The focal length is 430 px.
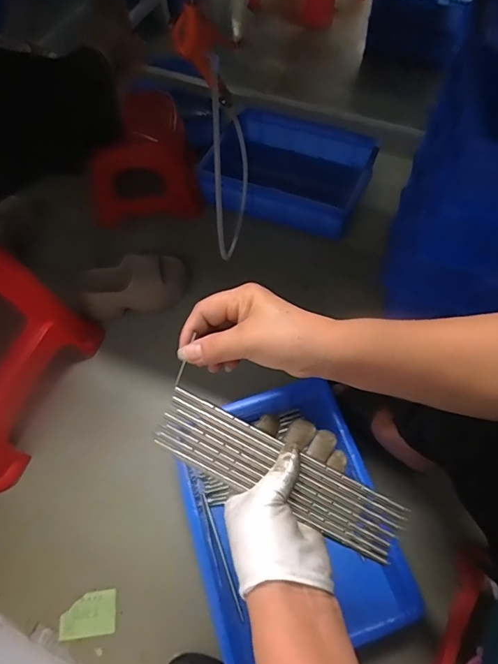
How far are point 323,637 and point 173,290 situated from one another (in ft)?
2.585

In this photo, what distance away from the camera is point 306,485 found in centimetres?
35.7

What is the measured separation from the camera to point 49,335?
2.735ft

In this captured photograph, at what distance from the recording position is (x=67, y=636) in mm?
690

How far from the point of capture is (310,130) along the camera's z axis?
1.191 metres

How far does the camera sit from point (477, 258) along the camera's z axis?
0.617m

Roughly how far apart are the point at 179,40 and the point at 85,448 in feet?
2.434

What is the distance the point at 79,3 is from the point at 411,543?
1753 mm

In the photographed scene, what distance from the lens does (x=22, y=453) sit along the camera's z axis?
823mm

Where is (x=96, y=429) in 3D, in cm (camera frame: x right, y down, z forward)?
(-32.4, 20.8, 90.5)

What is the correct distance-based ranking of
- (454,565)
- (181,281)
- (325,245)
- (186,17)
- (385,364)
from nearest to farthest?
(385,364), (186,17), (454,565), (181,281), (325,245)

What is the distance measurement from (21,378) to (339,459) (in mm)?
661

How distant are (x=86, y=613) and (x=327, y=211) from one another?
920 millimetres

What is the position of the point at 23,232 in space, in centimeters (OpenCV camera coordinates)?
(-56.4, -25.0, 107.2)

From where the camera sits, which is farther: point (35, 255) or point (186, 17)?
point (35, 255)

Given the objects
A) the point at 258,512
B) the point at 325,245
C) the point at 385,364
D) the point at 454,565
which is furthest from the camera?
the point at 325,245

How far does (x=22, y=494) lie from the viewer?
0.799 metres

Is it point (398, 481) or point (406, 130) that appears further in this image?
point (406, 130)

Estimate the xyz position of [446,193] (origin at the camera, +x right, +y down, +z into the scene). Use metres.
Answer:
(0.258, -0.181, 0.559)

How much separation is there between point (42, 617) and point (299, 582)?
654 mm

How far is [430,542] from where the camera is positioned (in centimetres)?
75.2

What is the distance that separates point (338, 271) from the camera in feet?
3.834

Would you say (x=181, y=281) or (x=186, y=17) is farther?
(x=181, y=281)
